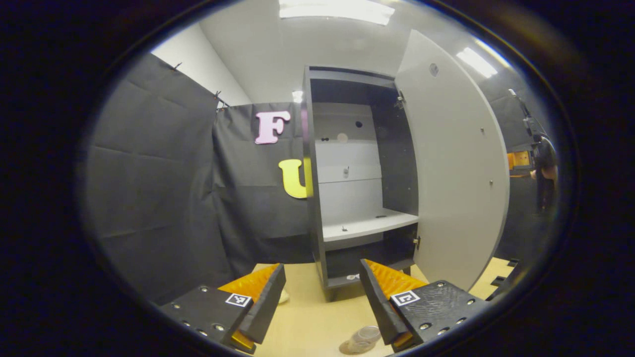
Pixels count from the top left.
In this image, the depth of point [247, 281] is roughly 3.6 inches.
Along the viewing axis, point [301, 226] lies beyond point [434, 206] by 24.2 inches.
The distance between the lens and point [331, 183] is 29.4 inches.
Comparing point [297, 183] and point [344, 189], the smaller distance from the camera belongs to point [344, 189].
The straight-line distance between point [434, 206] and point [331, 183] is 18.4 inches.
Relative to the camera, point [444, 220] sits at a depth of 14.1 inches.
